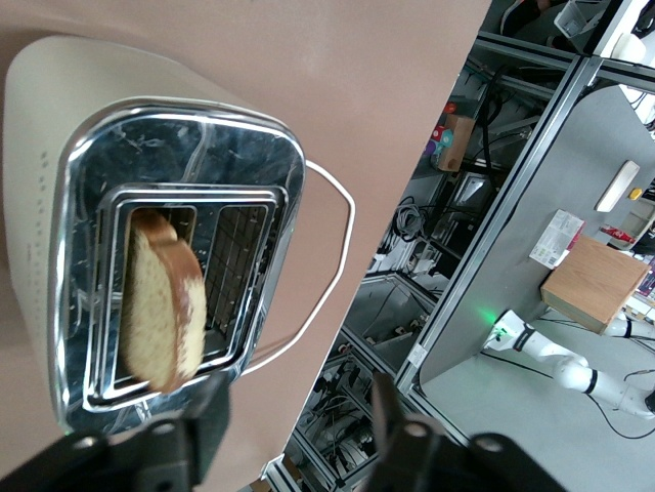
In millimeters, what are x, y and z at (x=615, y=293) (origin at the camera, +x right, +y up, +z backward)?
(1351, -218, -1857)

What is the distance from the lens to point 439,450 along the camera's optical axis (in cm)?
10.9

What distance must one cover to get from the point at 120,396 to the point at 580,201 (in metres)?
1.88

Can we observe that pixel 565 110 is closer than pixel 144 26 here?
No

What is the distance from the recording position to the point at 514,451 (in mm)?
103

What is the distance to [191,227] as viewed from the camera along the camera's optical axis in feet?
0.79

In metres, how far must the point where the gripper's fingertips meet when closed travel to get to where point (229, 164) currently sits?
0.14

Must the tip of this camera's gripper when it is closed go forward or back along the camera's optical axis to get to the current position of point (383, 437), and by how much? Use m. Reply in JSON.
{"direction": "back", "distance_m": 0.040}

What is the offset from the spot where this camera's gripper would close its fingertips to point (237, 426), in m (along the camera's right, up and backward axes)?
(-0.168, -0.287, -0.600)

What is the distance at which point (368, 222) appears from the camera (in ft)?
2.29

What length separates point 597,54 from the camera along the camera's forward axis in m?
1.02

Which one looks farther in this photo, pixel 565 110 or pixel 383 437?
pixel 565 110

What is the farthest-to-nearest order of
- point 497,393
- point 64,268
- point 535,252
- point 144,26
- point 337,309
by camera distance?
point 497,393
point 535,252
point 337,309
point 144,26
point 64,268

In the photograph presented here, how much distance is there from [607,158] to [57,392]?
6.356ft

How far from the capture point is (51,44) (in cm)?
26.8

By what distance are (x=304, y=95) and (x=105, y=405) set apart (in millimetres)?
373

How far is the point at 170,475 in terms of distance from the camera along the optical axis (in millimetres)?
88

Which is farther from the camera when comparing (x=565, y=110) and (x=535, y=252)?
(x=535, y=252)

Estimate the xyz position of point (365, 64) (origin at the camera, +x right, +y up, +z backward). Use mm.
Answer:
(46, 236, -507)

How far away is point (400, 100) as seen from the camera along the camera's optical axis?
1.926 ft

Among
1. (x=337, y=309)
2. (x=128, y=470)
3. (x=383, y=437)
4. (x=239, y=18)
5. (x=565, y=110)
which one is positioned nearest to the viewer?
(x=128, y=470)

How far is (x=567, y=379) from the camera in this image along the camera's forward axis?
5.276ft

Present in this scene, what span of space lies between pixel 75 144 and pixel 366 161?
1.531 ft

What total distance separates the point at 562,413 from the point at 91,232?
1.94 metres

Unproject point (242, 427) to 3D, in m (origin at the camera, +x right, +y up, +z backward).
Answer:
(-0.174, -0.356, -0.778)

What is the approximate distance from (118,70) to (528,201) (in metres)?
1.24

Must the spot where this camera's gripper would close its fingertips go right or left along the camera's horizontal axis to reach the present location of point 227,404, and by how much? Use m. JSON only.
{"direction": "left", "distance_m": 0.030}
